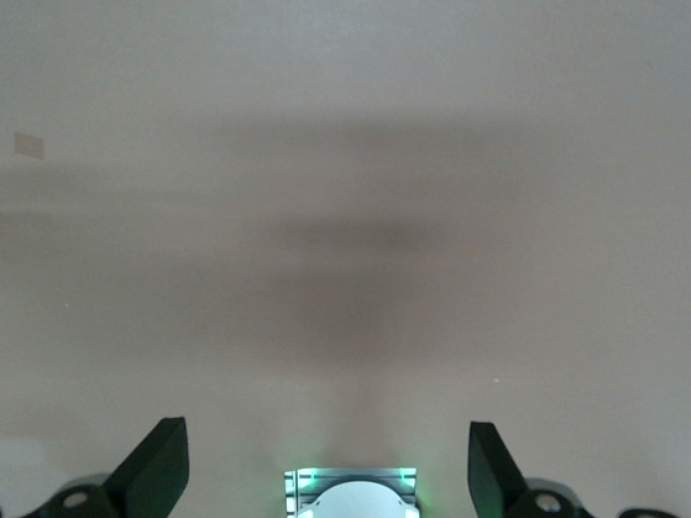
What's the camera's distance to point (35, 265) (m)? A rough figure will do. It's about 0.58 m away.
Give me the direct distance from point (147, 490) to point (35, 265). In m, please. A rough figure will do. approx 0.55 m
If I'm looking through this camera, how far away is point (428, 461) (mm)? 704 mm or so.
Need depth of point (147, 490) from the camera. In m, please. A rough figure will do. Maybe 0.12 m.
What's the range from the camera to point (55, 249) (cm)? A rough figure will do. That's 57 cm.
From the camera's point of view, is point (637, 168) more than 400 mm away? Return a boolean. True
